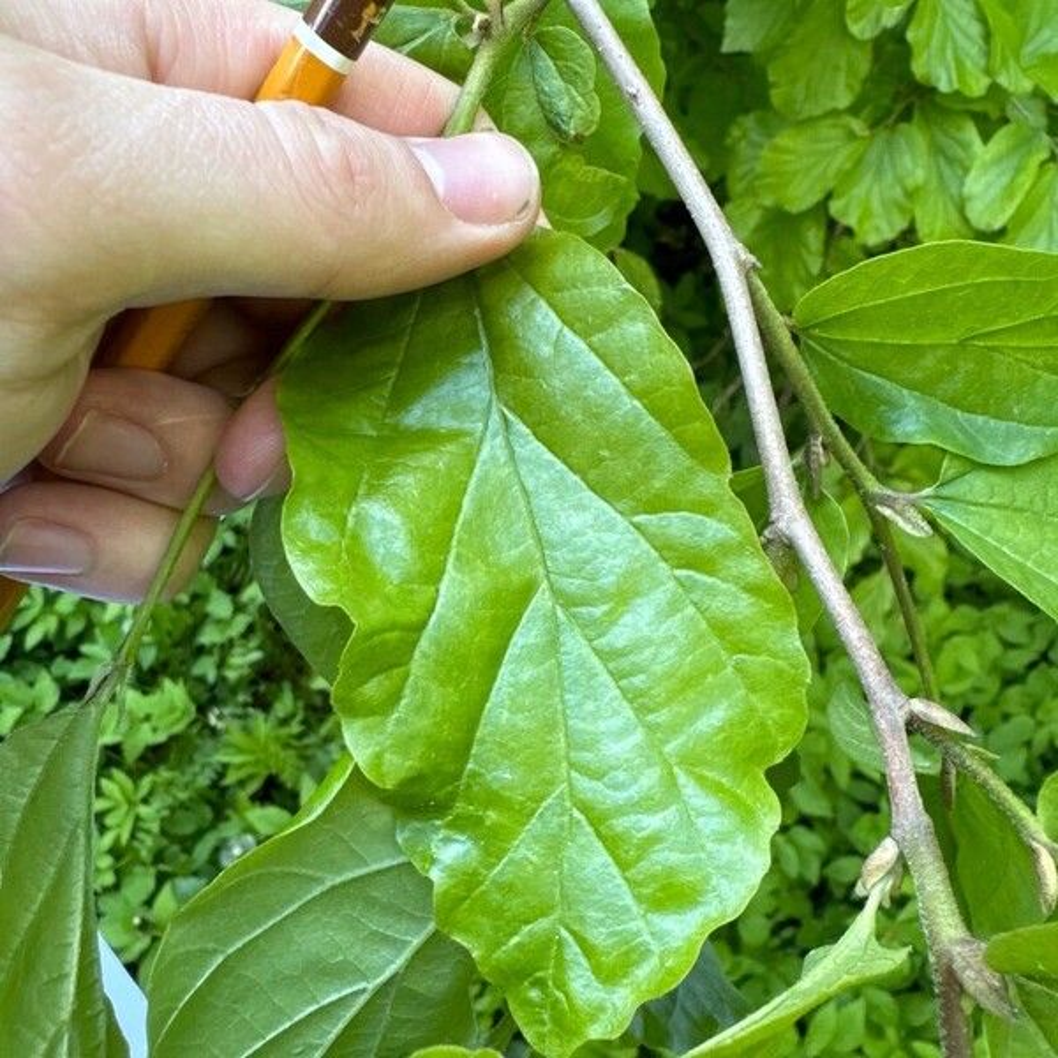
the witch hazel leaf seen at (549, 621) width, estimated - 0.06 m
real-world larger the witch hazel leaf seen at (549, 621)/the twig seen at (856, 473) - the witch hazel leaf
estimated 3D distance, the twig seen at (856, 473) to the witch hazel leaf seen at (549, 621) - 0.06 m
